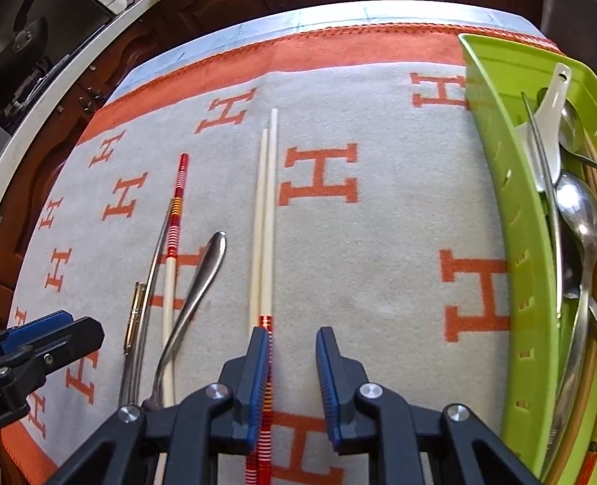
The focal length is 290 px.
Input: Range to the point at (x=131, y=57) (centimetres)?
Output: 52.7
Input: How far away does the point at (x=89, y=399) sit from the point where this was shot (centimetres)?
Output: 14.6
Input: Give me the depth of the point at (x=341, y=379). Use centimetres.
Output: 8.3
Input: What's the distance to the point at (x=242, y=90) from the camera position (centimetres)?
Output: 23.2
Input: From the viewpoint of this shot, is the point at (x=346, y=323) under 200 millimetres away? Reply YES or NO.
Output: YES.
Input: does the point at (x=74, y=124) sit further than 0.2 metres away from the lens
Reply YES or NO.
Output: YES.
